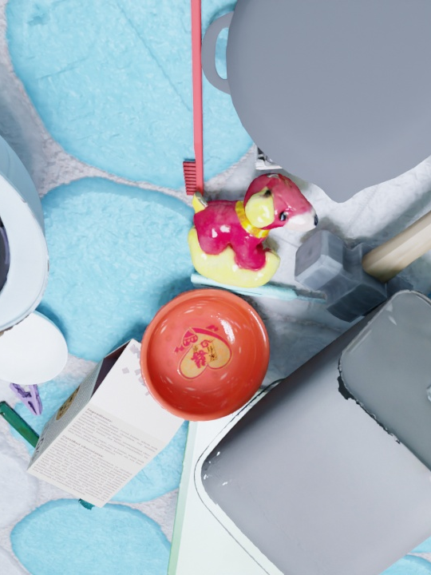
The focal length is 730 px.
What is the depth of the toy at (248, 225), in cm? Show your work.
Endpoints: (193, 223), (317, 223)
Real size: about 11.2 cm
Size in the image = 317 - 193 = 124 px
Distance from the camera = focal length * real size / size in the image = 730 * 11.2 / 124 = 65.9 cm
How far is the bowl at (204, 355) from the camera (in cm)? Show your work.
Endpoints: (204, 288), (204, 421)
Real size: about 13.1 cm
Size in the image = 421 - 288 = 133 px
Distance from the camera = focal length * real size / size in the image = 730 * 13.1 / 133 = 71.9 cm
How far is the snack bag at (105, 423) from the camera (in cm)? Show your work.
Endpoints: (139, 359), (28, 471)
Real size: about 17.1 cm
Size in the image = sqrt((139 - 28)^2 + (471 - 359)^2) = 158 px
Distance from the camera = focal length * real size / size in the image = 730 * 17.1 / 158 = 79.0 cm
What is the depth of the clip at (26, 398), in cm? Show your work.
Endpoints: (11, 383), (39, 415)
Real size: about 4.8 cm
Size in the image = sqrt((39 - 11)^2 + (415 - 383)^2) = 43 px
Distance from the camera = focal length * real size / size in the image = 730 * 4.8 / 43 = 81.5 cm
